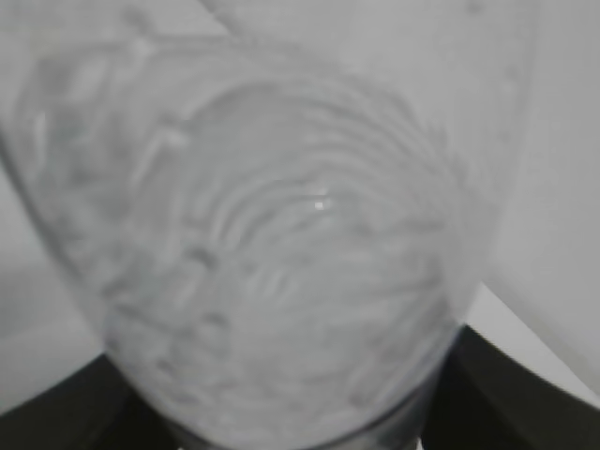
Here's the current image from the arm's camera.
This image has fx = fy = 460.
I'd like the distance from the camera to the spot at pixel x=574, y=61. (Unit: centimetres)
30.0 cm.
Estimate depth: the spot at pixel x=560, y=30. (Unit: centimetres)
30.0 cm.
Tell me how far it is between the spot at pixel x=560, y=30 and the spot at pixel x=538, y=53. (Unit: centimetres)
2.0 cm.
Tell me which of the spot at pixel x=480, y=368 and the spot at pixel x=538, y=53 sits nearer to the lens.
The spot at pixel x=480, y=368.
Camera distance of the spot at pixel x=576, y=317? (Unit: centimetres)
35.0 cm.
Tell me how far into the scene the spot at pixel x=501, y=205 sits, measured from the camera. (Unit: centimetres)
36.7 cm.
